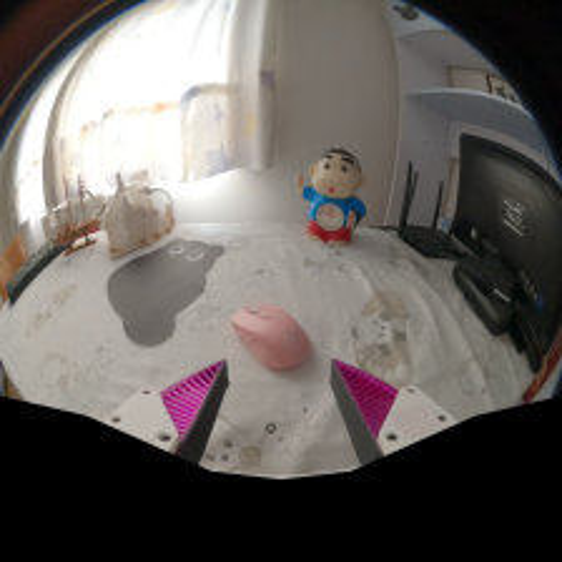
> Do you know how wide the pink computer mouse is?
2.4 inches.
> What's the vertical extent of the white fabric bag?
5.4 inches.
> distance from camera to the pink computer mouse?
9.6 inches.
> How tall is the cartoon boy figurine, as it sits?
7.9 inches.
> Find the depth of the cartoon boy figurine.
18.2 inches.
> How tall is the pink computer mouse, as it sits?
1.3 inches.
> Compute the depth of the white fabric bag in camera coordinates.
15.9 inches.
